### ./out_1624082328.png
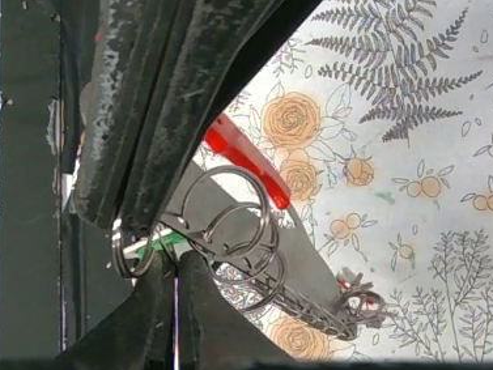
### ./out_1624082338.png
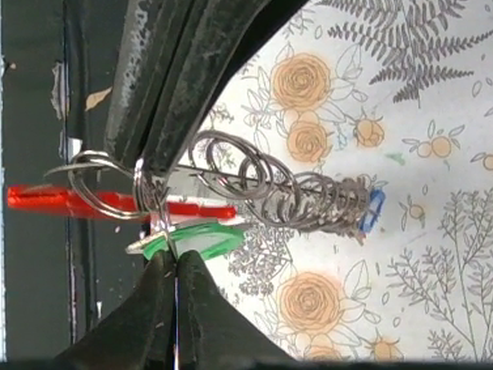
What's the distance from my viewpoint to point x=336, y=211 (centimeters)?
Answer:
36.9 centimetres
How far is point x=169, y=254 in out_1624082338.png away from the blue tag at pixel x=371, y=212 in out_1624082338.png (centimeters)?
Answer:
25.1 centimetres
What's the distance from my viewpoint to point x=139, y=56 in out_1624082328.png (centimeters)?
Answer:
8.9 centimetres
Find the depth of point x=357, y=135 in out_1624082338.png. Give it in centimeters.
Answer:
38.0 centimetres
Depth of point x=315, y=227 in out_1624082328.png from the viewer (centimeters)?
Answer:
37.8 centimetres
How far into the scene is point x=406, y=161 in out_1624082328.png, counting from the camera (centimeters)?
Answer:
37.2 centimetres
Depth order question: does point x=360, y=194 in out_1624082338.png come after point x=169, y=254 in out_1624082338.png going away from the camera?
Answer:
Yes
